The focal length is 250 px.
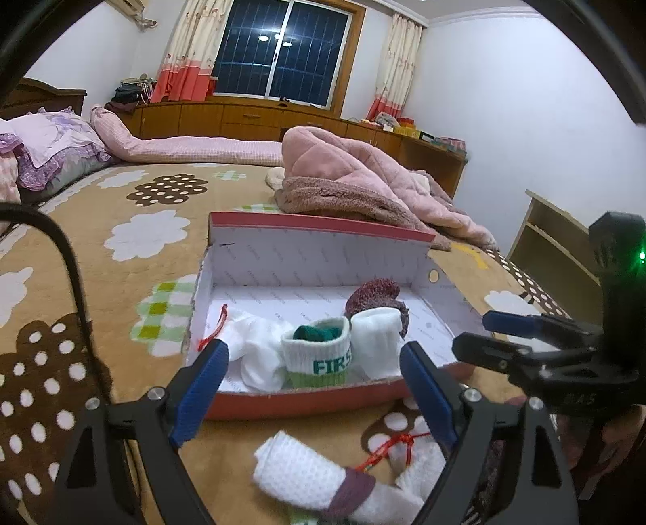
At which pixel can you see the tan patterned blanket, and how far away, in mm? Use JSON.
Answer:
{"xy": [121, 210], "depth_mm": 400}

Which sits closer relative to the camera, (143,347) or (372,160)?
(143,347)

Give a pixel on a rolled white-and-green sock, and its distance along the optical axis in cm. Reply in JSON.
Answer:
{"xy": [317, 355], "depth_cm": 15.9}

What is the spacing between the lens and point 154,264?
0.283 metres

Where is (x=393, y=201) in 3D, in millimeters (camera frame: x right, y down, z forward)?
(148, -137, 422)

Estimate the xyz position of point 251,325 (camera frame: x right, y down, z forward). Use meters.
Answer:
(-0.047, 0.038, 0.186)

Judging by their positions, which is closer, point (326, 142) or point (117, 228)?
point (117, 228)

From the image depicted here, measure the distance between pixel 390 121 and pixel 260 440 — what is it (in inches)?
106.35

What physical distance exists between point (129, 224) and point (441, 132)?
8.031 feet

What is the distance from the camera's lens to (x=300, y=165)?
0.438 metres

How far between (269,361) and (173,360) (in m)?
0.092

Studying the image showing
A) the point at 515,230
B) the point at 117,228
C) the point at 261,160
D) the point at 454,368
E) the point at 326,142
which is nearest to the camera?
the point at 454,368

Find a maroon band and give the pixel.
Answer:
(351, 492)

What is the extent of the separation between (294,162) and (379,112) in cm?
242.2

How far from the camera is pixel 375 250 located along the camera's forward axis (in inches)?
11.45

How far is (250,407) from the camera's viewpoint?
0.138 meters

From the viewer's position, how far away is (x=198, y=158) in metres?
0.795

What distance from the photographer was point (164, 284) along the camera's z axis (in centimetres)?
25.6

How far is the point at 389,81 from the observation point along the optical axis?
1976mm

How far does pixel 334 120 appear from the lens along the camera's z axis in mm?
1961
